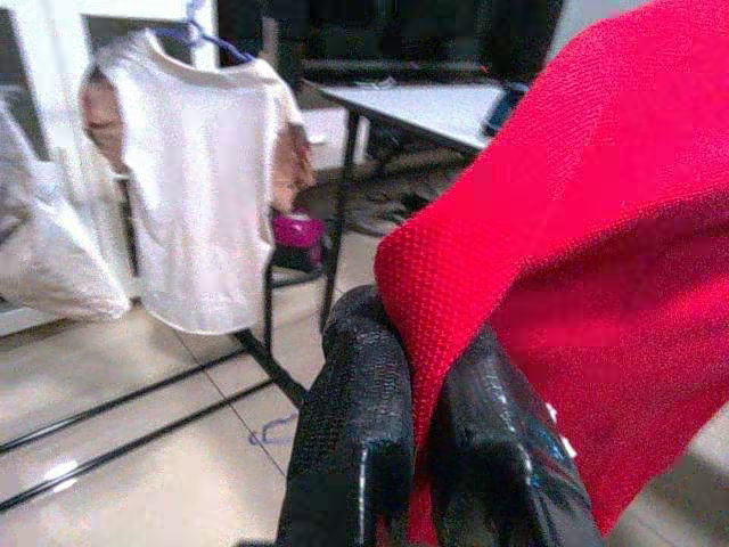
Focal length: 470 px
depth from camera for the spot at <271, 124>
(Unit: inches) 31
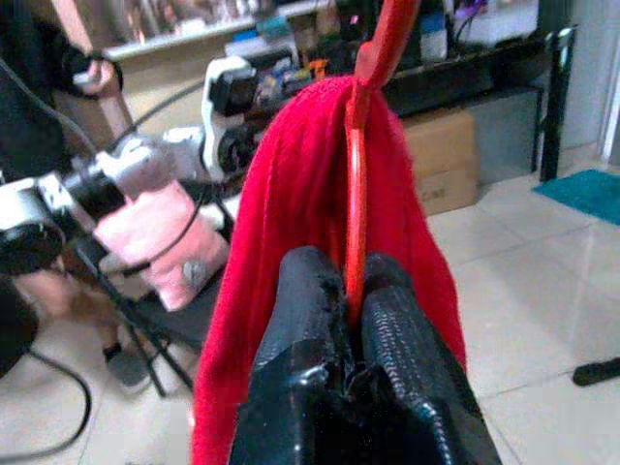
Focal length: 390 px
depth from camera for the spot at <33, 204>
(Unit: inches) 14
